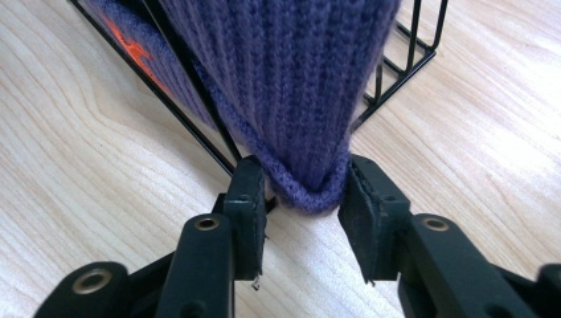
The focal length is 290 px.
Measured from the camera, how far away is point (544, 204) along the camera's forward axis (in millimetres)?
170

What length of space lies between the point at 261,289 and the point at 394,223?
93mm

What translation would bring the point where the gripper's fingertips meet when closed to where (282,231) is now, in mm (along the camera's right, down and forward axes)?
(-7, 32, 39)

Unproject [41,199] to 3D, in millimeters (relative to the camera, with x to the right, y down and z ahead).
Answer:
(-122, 21, 146)

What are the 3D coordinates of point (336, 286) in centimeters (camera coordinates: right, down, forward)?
(2.9, 6.5, 14.5)

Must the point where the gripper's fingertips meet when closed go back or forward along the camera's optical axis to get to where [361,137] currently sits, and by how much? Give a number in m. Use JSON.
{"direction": "forward", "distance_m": 0.061}

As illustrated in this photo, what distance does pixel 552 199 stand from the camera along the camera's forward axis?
171 millimetres

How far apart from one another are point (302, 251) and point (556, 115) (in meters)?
0.194

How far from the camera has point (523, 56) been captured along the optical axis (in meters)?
0.206

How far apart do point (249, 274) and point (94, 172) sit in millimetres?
126

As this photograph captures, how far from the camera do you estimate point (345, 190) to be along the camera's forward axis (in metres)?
0.086

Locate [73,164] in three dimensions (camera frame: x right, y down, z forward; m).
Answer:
(-0.111, 0.003, 0.153)

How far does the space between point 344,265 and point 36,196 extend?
163 mm

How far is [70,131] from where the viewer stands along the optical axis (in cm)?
15.9

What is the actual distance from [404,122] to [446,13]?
0.103 meters

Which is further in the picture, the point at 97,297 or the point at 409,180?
the point at 409,180

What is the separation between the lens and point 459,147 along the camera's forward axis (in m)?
0.177

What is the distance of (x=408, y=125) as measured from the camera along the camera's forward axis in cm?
17.9

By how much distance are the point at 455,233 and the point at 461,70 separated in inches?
6.97

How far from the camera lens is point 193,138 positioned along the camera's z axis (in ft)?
0.538

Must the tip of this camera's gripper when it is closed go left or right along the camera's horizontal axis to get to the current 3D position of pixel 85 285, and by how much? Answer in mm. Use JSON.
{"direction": "left", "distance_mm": 44}

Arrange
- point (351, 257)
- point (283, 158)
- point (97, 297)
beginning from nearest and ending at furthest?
point (97, 297)
point (283, 158)
point (351, 257)

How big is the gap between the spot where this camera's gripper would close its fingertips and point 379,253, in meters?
0.047

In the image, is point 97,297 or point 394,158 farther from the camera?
point 394,158

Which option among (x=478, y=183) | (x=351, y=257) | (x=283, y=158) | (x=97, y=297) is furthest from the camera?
(x=478, y=183)

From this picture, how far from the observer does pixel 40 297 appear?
13.3 cm
